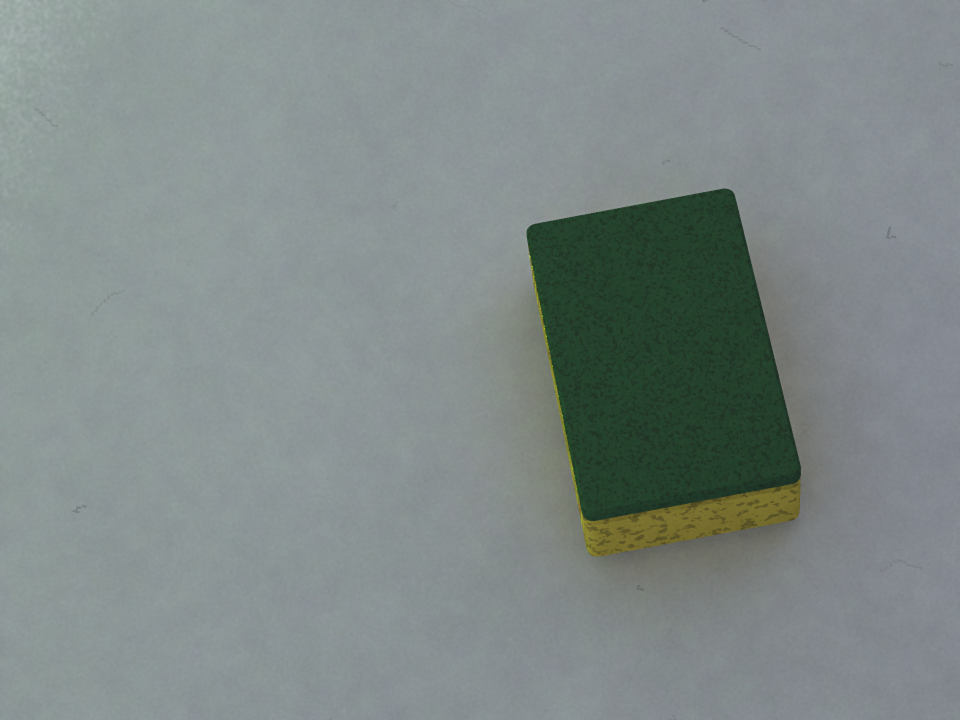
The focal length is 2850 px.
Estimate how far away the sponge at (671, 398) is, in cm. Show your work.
Real size ~ 10.5 cm
Edges: (633, 205), (699, 537)
Size in the image = sqrt((699 - 633)**2 + (537 - 205)**2) = 338 px
Distance from the camera = focal length * real size / size in the image = 2850 * 10.5 / 338 = 88.5 cm
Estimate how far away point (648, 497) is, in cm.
82.7
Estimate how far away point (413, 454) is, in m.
0.88
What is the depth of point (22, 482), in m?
0.88
